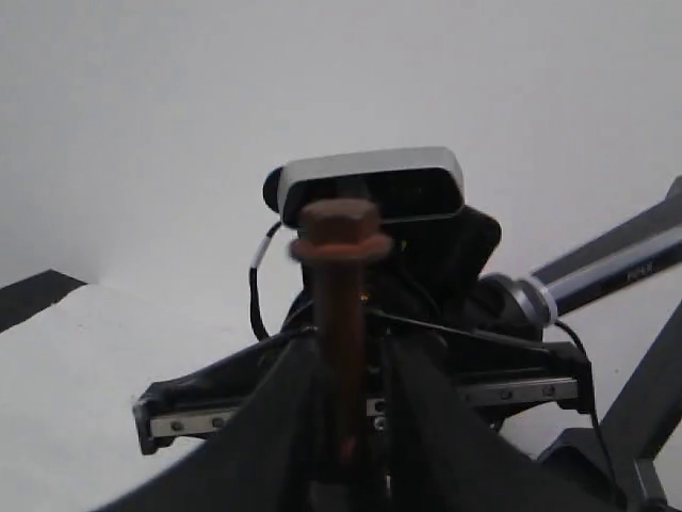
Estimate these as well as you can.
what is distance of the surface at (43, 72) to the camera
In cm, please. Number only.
71.2
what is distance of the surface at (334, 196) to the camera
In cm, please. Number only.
19.9
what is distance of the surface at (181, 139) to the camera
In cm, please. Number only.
71.0
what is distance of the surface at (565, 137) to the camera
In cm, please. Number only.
62.0
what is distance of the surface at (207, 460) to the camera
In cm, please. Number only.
7.2
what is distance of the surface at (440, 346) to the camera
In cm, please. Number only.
16.5
